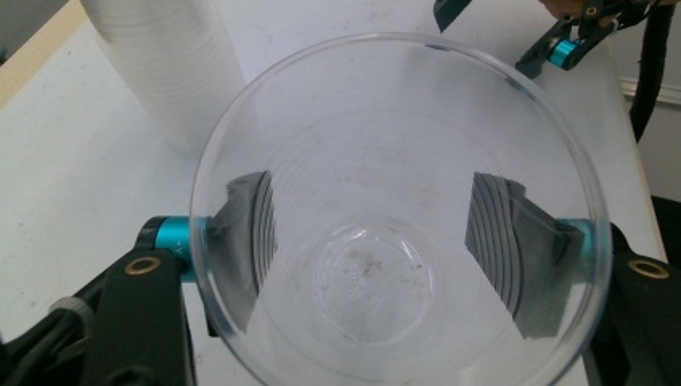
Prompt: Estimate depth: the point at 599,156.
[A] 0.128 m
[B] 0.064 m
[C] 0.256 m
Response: C

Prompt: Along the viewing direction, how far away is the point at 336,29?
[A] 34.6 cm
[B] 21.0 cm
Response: A

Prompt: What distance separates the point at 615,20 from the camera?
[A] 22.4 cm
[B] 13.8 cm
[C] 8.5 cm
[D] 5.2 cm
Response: A

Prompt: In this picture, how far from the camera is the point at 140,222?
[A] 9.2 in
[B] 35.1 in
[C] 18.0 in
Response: A

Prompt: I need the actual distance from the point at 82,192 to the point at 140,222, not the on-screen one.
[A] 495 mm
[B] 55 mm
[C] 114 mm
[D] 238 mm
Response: B

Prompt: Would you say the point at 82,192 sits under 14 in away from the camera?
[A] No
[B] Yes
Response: B

